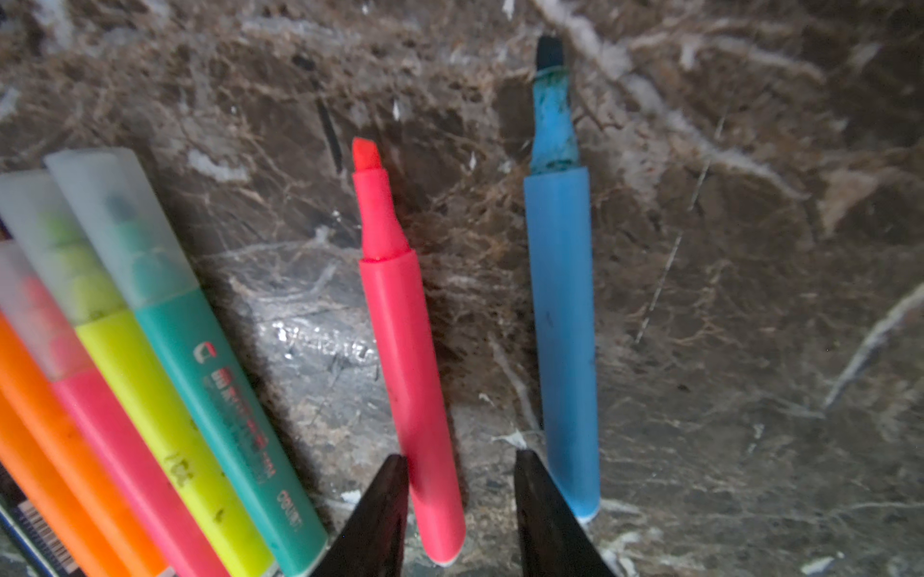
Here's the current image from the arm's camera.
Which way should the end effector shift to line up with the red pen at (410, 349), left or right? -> left
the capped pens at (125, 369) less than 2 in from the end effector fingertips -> no
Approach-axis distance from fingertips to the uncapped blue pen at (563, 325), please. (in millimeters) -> 7
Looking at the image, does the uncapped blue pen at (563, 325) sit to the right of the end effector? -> yes
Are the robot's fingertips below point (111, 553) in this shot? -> no
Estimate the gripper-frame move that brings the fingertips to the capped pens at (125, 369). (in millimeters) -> left by 91, up by 31, forward by 5
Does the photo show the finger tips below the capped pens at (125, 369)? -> yes
